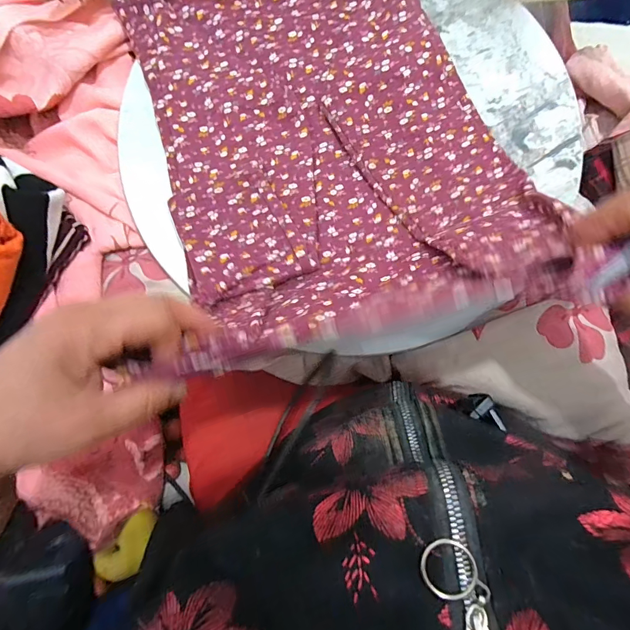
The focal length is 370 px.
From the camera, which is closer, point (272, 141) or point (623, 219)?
point (623, 219)

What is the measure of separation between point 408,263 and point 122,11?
16.57 inches

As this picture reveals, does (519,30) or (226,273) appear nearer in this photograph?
(226,273)

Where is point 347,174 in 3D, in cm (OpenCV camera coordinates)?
(3.4, -14.7, 37.5)

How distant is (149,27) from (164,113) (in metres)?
0.106

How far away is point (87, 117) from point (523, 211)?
0.446m

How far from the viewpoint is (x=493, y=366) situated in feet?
1.073

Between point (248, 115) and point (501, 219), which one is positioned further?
point (248, 115)

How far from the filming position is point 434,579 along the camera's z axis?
16.7 cm

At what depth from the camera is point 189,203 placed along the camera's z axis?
0.362m

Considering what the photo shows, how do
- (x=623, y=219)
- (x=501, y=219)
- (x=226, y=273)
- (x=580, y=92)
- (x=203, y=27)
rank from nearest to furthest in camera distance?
(x=623, y=219)
(x=501, y=219)
(x=226, y=273)
(x=203, y=27)
(x=580, y=92)

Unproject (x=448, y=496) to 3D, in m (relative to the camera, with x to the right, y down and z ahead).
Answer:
(0.062, 0.084, 0.173)

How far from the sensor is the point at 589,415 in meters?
0.315

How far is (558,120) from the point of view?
383 millimetres

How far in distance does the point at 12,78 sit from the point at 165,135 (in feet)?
0.665

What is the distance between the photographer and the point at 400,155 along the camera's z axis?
0.372 meters

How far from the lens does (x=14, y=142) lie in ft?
1.421

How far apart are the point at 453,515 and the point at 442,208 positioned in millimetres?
262

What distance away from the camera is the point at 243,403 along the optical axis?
0.367 m

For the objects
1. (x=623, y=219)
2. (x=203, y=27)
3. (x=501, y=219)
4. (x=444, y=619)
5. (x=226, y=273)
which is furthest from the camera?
(x=203, y=27)

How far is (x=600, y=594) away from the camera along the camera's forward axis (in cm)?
15.5

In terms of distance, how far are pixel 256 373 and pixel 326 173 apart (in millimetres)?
215

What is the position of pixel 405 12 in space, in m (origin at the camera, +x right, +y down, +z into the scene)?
(0.098, -0.329, 0.380)
